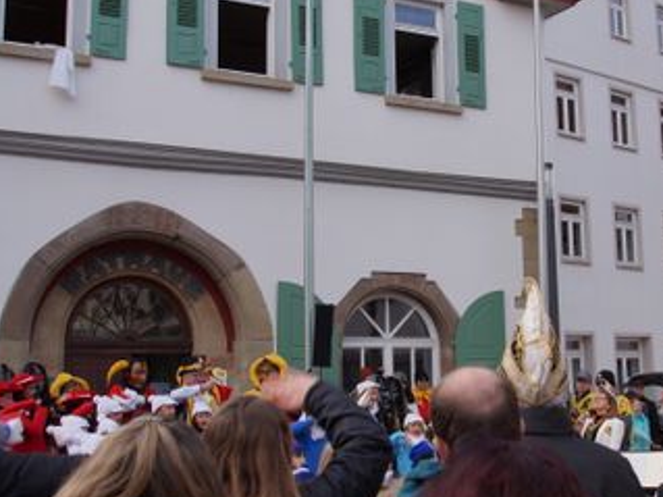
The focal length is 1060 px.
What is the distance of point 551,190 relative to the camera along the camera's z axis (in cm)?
1631

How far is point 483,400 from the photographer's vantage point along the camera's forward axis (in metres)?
2.84

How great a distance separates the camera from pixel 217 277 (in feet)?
44.5

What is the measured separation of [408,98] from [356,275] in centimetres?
270

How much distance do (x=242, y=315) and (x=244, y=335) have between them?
0.26 meters

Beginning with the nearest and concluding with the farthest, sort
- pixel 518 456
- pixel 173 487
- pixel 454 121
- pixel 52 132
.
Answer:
1. pixel 518 456
2. pixel 173 487
3. pixel 52 132
4. pixel 454 121

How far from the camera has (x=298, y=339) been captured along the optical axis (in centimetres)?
1372

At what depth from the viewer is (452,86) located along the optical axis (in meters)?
15.5

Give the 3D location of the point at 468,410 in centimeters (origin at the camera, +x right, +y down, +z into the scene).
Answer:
(37, 44, 283)

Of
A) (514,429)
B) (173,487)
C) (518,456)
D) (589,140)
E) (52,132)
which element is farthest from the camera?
(589,140)

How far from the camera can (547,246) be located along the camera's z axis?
51.4 feet

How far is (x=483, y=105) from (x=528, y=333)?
38.6ft

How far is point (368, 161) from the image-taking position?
14.6 meters

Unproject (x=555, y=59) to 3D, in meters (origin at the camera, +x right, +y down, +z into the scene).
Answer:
(4.59, -3.88, 21.31)

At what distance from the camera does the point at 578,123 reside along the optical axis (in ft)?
70.3

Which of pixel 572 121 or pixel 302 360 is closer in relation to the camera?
pixel 302 360

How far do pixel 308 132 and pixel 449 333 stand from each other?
378cm

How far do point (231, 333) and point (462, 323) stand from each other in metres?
3.37

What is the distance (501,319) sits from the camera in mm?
15311

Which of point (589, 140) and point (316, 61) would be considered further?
point (589, 140)

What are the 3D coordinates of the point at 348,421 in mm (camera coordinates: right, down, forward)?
(46, 464, 2859)

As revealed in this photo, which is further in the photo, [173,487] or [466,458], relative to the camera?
[173,487]

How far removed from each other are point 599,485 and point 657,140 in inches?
826
